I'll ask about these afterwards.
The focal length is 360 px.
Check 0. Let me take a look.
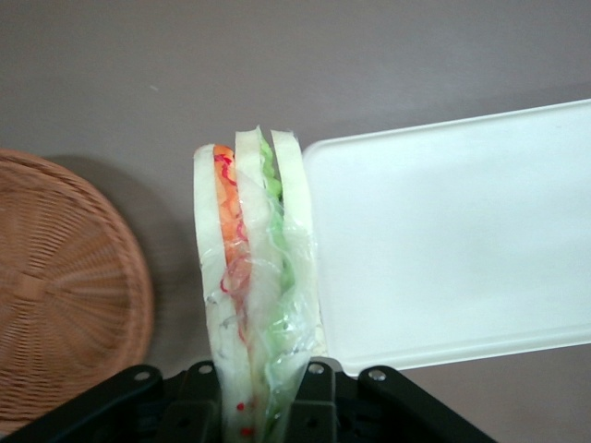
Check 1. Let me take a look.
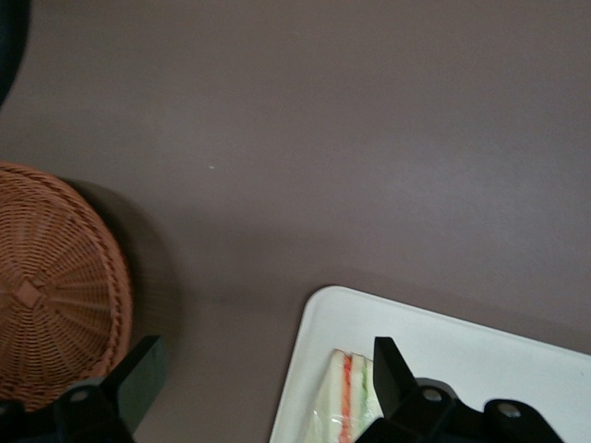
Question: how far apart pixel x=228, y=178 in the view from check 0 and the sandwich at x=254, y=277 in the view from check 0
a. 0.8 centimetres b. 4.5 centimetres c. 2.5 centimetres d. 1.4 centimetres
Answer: b.

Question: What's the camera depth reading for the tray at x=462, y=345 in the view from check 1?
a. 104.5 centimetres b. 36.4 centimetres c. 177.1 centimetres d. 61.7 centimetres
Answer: b.

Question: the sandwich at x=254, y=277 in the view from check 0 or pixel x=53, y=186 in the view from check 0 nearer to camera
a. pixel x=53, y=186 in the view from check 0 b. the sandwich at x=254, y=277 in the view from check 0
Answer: b.

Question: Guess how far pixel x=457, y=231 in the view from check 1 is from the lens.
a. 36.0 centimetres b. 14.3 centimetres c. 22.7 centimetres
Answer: a.

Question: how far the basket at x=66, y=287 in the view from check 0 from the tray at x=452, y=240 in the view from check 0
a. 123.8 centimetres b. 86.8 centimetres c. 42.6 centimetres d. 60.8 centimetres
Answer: c.

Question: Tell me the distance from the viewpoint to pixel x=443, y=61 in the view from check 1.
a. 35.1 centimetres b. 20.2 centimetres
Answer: a.

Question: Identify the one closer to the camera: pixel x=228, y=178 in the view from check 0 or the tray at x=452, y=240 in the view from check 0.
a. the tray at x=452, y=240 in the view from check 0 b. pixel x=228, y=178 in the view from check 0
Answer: b.

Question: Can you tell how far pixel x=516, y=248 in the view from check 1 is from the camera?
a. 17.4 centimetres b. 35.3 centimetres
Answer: b.

